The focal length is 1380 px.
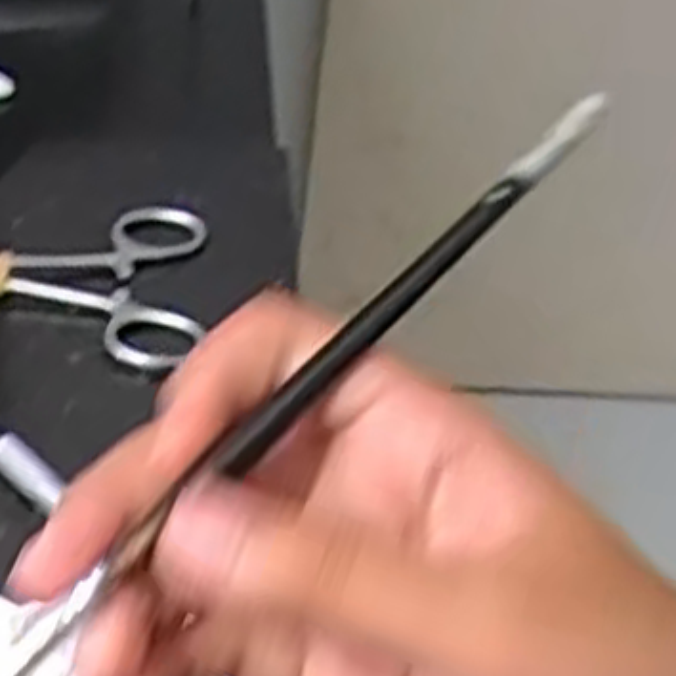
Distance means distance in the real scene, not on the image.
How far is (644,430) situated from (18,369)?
134.4cm

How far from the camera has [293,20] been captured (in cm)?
120.8

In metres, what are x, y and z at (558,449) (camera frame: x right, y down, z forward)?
(0.261, 0.133, 1.668)

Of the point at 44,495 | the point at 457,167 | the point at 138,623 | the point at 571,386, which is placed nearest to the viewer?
the point at 138,623

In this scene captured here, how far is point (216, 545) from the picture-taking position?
22.4cm

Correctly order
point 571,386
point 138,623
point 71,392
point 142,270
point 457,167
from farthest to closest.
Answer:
1. point 571,386
2. point 457,167
3. point 142,270
4. point 71,392
5. point 138,623

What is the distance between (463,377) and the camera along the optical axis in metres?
1.626

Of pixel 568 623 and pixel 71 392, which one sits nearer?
pixel 568 623

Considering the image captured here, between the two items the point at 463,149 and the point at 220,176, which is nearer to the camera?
the point at 220,176

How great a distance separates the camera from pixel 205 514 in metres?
0.226

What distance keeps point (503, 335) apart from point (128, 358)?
48.04 inches

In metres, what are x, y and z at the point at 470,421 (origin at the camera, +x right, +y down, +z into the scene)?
(0.023, 0.015, 0.247)

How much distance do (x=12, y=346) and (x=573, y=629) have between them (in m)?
0.211

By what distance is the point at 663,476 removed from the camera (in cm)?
166.9

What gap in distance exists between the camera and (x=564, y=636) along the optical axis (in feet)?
0.743

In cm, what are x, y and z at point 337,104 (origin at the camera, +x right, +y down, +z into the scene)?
(-0.2, -23.2, 137.2)

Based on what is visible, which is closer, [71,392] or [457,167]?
[71,392]

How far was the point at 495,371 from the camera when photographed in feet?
5.333

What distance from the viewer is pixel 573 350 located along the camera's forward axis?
164.4cm

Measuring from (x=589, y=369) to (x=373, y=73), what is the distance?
0.551 meters

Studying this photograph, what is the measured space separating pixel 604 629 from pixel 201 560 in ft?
0.220

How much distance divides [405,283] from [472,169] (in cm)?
107.2

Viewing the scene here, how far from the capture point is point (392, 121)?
4.404ft
